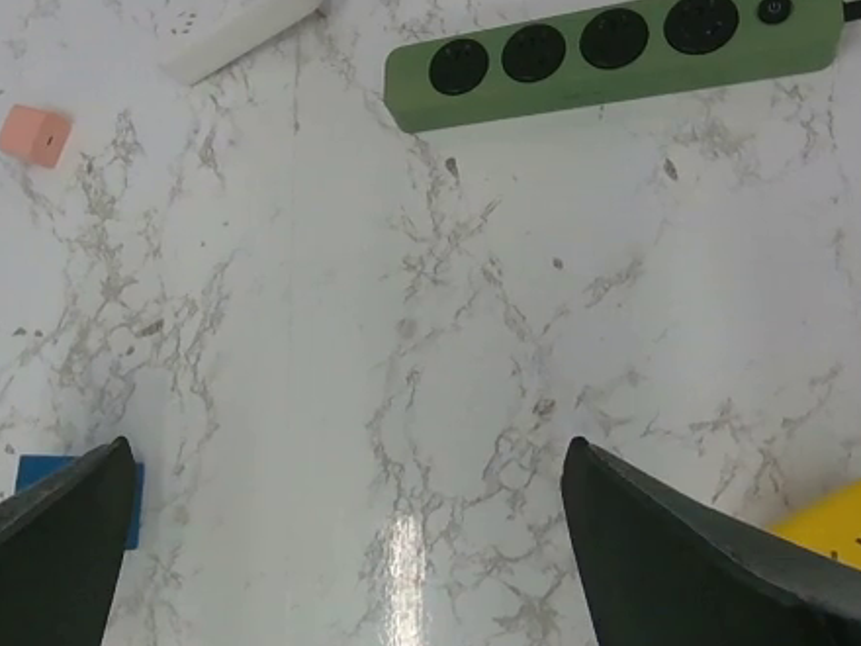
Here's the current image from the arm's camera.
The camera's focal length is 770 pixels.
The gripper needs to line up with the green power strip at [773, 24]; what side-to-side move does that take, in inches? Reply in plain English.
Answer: 8.7 inches right, roughly.
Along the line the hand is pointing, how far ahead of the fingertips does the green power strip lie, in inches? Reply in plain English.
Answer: 11.9 inches along the approach axis.
